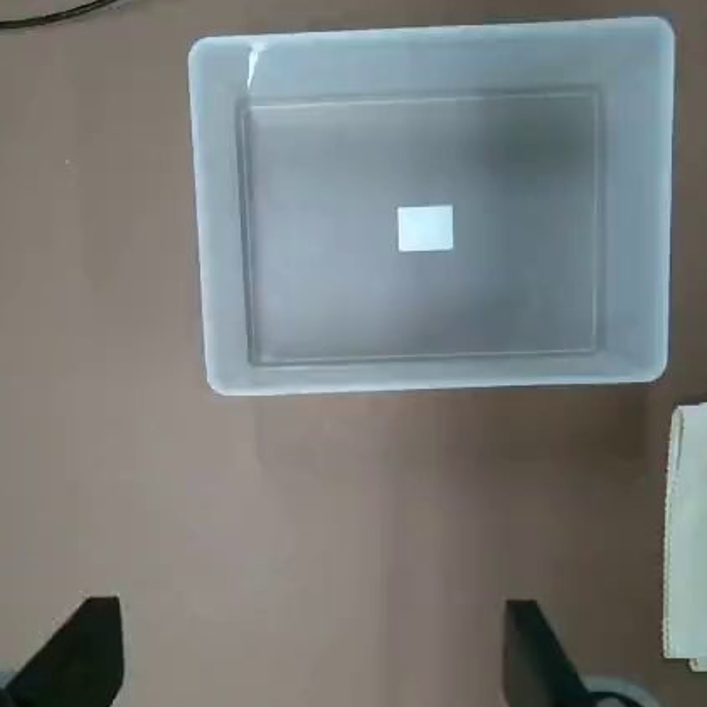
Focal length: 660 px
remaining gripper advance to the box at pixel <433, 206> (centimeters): 41.4
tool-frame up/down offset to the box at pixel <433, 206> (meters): 0.160 up
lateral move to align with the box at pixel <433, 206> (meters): 0.070 right
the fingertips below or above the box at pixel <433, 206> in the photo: below
